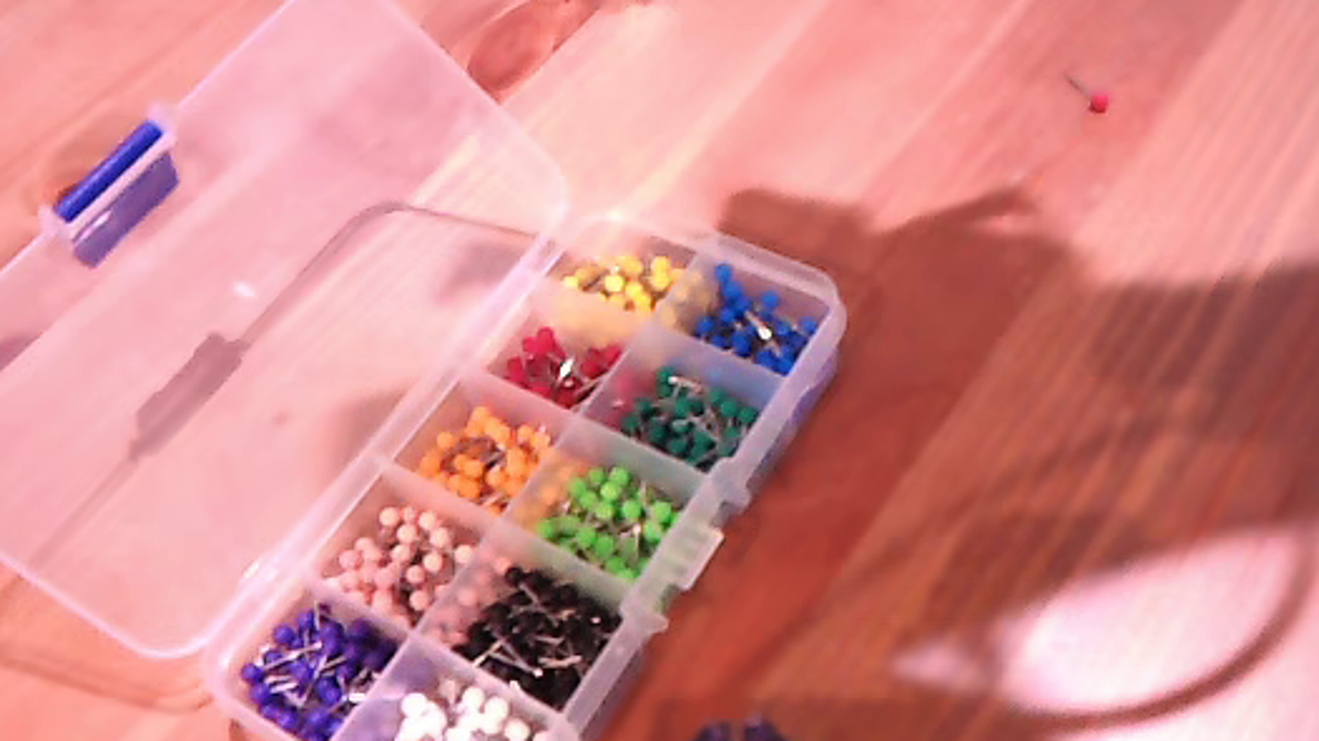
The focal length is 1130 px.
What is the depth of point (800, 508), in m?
0.218
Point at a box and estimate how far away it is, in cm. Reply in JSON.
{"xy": [187, 398], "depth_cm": 24.7}
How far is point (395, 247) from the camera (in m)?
0.263
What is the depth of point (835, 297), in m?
0.220
